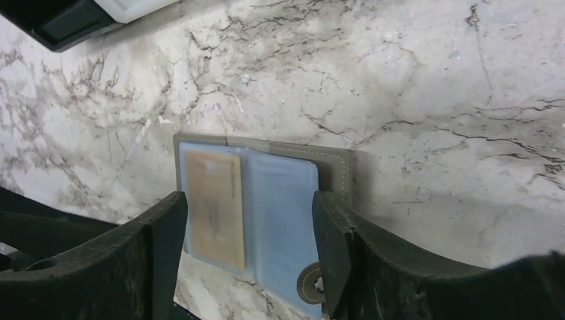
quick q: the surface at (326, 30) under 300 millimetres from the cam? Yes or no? Yes
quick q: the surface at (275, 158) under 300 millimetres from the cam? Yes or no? Yes
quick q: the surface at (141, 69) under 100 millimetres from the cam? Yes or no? No
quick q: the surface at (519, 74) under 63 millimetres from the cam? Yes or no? No
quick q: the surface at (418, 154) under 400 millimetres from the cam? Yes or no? Yes
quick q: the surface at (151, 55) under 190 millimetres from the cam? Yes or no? No
